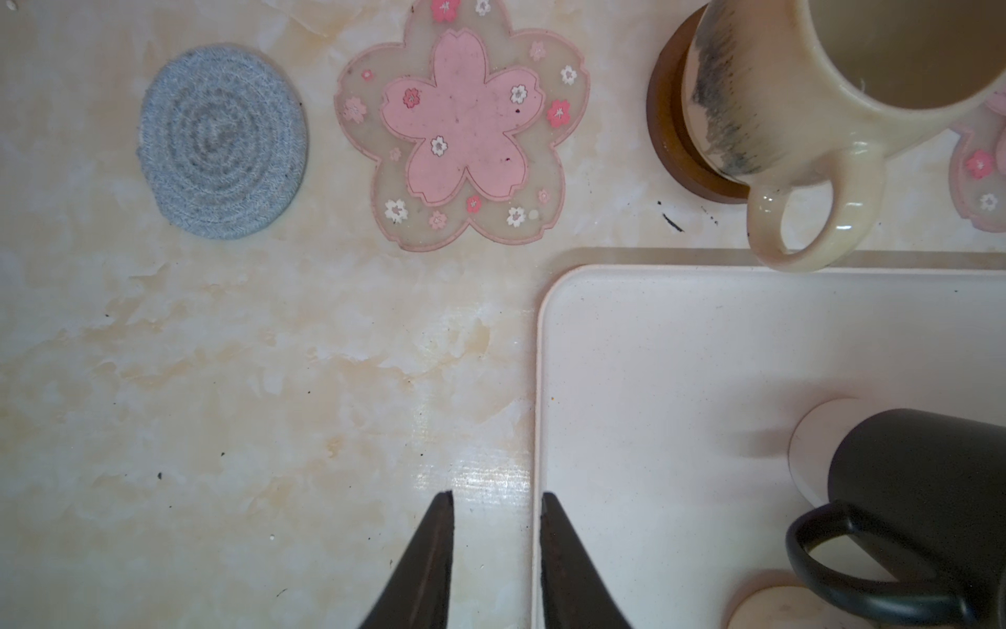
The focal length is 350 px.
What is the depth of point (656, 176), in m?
0.216
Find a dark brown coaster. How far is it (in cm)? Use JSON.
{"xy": [667, 125], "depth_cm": 20.4}
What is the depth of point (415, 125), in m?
0.217
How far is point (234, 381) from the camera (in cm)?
22.8
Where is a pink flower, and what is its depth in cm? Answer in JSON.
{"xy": [463, 125], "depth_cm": 21.6}
